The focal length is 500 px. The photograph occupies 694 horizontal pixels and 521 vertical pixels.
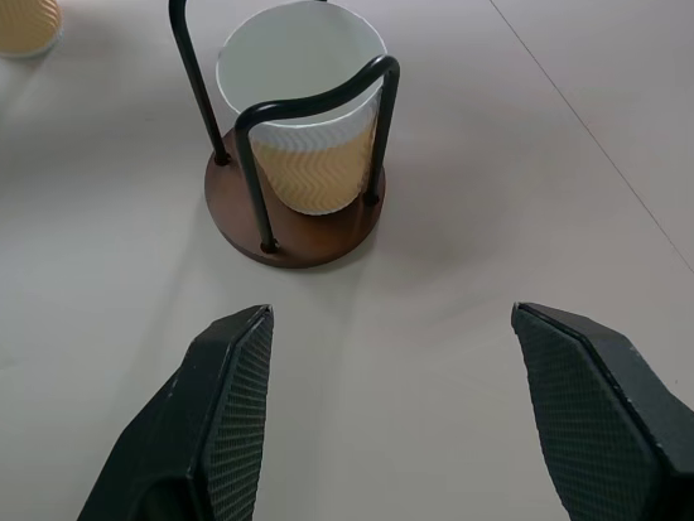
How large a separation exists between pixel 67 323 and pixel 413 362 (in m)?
0.186

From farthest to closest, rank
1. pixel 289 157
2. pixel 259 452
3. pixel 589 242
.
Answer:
pixel 589 242, pixel 289 157, pixel 259 452

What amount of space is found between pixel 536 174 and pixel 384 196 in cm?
10.4

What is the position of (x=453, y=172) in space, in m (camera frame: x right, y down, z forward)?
(0.066, -0.055, 0.310)

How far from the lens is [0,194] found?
285 millimetres

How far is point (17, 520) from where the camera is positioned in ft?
0.743

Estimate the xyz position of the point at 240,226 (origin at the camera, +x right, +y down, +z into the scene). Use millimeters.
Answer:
(-60, -19, 278)

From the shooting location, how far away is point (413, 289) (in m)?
0.283

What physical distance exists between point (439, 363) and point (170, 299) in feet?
0.494

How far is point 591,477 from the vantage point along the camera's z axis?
71 millimetres

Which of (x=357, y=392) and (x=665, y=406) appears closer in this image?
(x=665, y=406)

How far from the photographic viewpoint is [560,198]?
312 millimetres

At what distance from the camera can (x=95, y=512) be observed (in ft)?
0.184

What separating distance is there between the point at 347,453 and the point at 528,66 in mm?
283

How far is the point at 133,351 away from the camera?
0.259m

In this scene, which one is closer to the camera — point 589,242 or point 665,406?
point 665,406

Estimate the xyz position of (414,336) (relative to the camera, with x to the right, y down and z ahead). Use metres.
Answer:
(0.037, 0.042, 0.274)

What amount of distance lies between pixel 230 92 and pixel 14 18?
0.182 metres

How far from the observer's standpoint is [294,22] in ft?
0.751

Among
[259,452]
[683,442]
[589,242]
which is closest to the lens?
[683,442]

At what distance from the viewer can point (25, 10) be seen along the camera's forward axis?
0.296 meters

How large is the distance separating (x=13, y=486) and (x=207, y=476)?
0.238m
